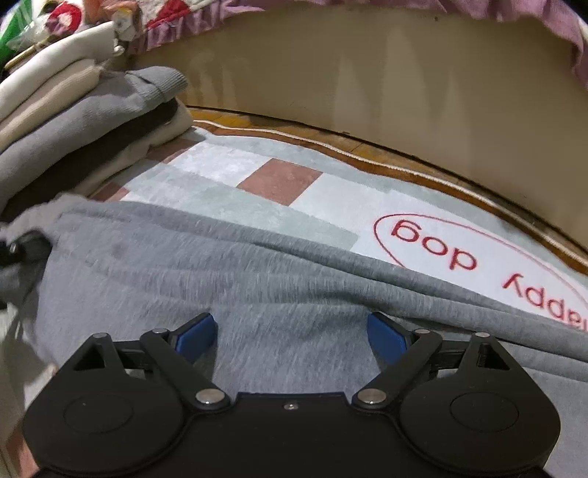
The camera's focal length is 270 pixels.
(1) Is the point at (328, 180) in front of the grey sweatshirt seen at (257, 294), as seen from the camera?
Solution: Nope
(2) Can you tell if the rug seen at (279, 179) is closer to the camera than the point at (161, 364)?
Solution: Nope
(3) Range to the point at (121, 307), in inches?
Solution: 5.5
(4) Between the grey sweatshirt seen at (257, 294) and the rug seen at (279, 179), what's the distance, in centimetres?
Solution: 16.9
